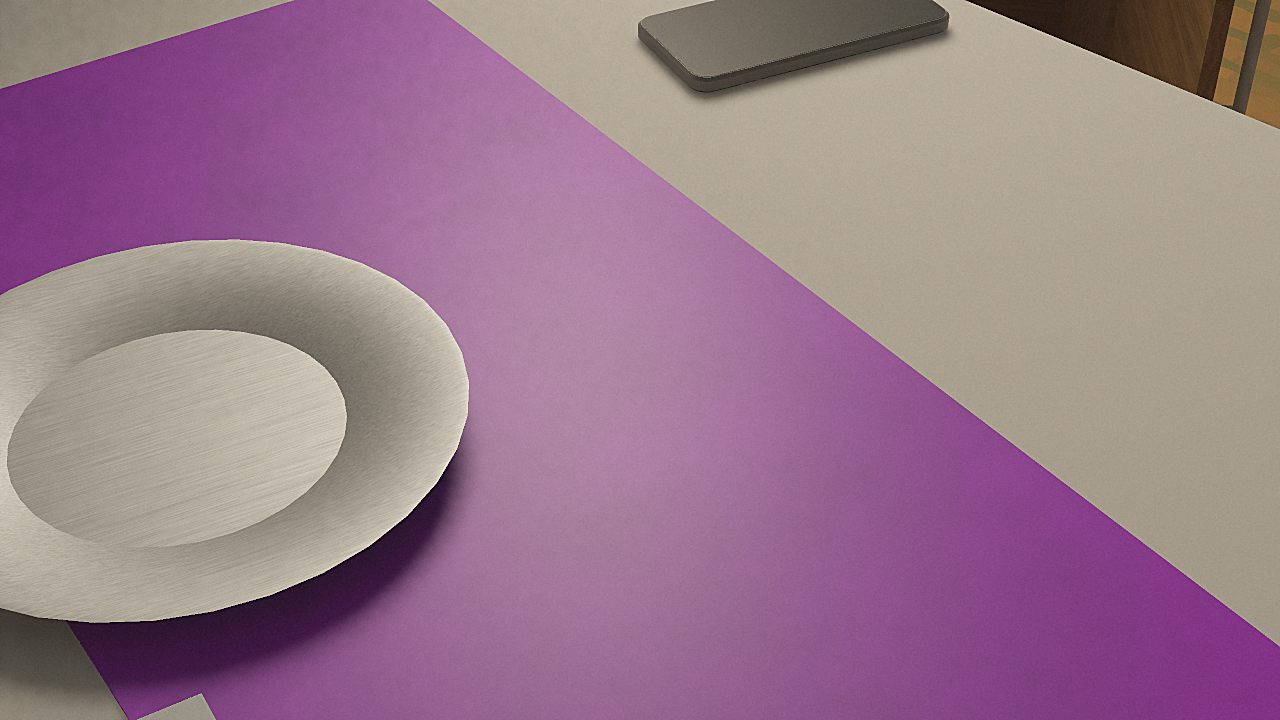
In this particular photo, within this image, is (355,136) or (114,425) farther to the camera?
(355,136)

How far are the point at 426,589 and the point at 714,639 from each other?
9.7cm

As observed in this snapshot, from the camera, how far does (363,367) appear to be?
2.282 ft

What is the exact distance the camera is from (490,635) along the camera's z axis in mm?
600

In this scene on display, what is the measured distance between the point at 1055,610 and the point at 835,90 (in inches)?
13.40

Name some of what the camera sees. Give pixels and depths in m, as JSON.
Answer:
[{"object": "phone", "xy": [779, 35], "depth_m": 0.899}]

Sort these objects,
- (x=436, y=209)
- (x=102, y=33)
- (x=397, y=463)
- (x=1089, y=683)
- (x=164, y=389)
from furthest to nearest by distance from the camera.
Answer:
(x=102, y=33) → (x=436, y=209) → (x=164, y=389) → (x=397, y=463) → (x=1089, y=683)

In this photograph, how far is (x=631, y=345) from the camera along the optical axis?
719 millimetres

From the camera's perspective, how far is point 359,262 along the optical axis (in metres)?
0.737

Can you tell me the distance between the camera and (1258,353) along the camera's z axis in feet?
2.352

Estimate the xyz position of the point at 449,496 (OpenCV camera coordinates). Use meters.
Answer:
(-0.067, 0.048, 0.652)

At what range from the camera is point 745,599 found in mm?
612

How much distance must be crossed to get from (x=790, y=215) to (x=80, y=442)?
30.6 centimetres

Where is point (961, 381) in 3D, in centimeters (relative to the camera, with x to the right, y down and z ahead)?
(12.2, 0.8, 70.4)

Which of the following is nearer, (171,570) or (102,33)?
(171,570)

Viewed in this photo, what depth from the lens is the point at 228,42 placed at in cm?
90.8

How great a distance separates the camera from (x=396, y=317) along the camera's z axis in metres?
0.711

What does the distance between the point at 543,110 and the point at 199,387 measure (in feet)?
0.783
